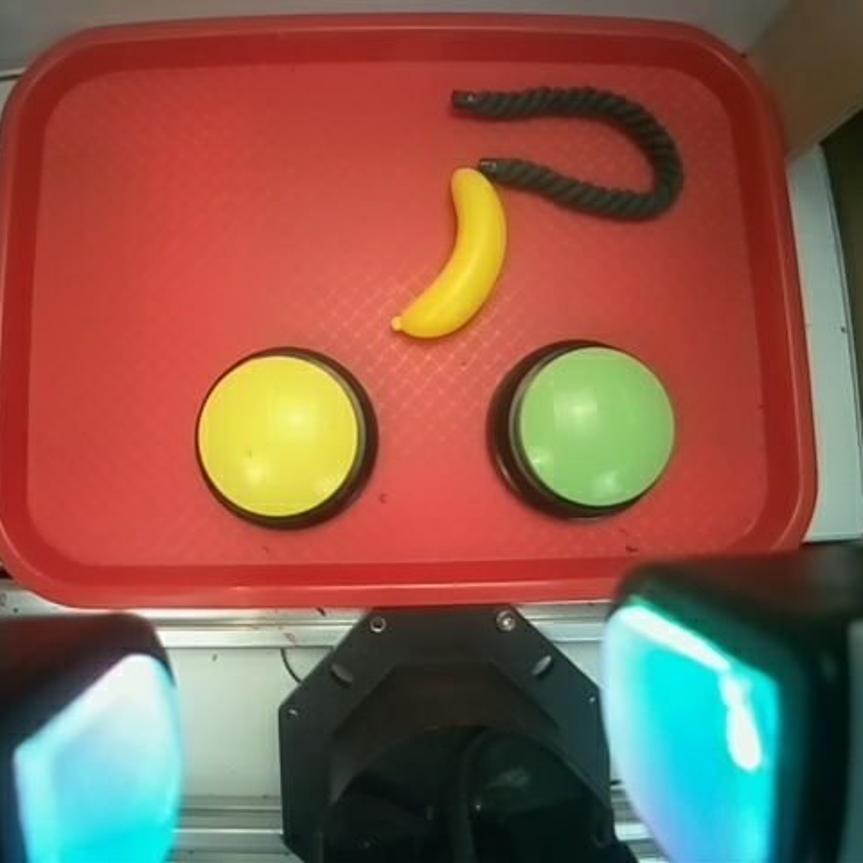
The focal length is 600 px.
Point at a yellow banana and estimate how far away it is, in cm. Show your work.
Pixel: (461, 254)
Opposite edges: (429, 338), (492, 186)
Size in pixels = sqrt((492 - 429)**2 + (338 - 186)**2) = 165 px
Actual size ~ 8.3 cm
Depth = focal length * actual size / size in pixels = 600 * 8.3 / 165 = 30.2 cm
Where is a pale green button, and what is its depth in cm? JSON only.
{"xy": [590, 427], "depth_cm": 27.0}
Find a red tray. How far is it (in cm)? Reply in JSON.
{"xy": [119, 236], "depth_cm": 30.6}
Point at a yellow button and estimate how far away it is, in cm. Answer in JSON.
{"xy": [284, 435], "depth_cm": 27.0}
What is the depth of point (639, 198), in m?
0.304
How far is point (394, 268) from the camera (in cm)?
30.7
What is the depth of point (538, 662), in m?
0.265
